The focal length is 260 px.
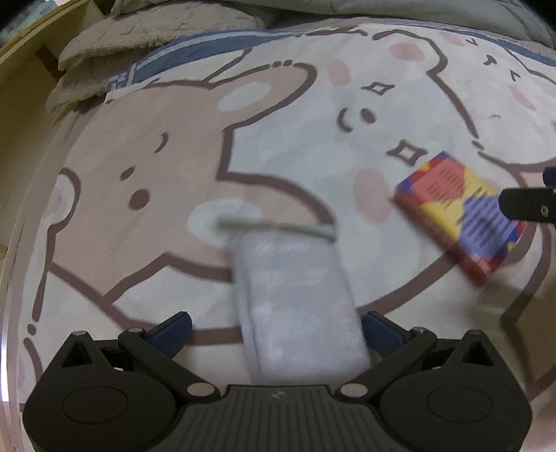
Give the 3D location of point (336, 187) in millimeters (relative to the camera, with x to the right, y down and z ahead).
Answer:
(45, -51, 192)

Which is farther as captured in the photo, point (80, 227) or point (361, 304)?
point (80, 227)

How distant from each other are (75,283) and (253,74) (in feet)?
1.020

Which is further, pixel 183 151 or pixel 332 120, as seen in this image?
pixel 183 151

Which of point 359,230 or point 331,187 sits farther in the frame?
point 331,187

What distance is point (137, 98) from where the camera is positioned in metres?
0.300

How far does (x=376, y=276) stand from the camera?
0.511 feet

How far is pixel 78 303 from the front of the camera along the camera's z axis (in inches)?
7.03

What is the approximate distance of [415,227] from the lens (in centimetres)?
16.0

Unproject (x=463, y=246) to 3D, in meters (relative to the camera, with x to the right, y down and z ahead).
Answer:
(0.114, -0.005, 0.129)

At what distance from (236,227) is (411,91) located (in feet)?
0.758

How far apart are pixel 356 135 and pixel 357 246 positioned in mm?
108

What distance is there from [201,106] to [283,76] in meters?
0.105

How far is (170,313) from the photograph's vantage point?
6.65 inches

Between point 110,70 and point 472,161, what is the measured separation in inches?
23.26

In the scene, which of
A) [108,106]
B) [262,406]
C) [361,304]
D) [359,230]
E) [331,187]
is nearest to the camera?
[262,406]

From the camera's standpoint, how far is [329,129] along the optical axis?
0.707ft

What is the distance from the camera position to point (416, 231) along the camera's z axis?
159mm

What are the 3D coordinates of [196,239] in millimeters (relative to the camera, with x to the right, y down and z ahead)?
(-63, -12, 197)

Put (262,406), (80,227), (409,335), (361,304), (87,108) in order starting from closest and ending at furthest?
(262,406), (409,335), (361,304), (80,227), (87,108)

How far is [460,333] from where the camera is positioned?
0.122 m

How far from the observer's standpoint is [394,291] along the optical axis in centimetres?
14.9

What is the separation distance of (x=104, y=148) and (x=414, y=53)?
0.420 m
